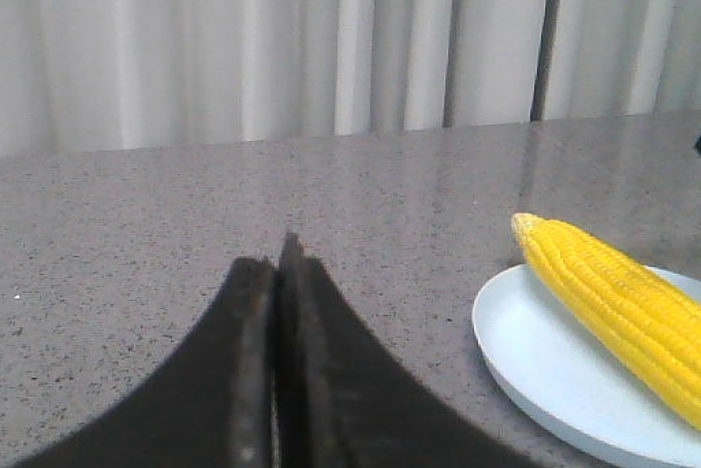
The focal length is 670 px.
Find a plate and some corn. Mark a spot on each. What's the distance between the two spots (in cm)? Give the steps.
Plate: pixel (554, 368), depth ≈ 38.3 cm
Corn: pixel (656, 330), depth ≈ 34.8 cm
Difference in the image plane ≈ 4.9 cm
Depth difference = 38.3 − 34.8 = 3.5 cm
Total distance = √(difference in the image plane² + depth difference²) = √(4.9² + 3.5²) = 6.0 cm
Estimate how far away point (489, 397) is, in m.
0.365
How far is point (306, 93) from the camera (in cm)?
77.0
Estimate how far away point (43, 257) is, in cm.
51.0
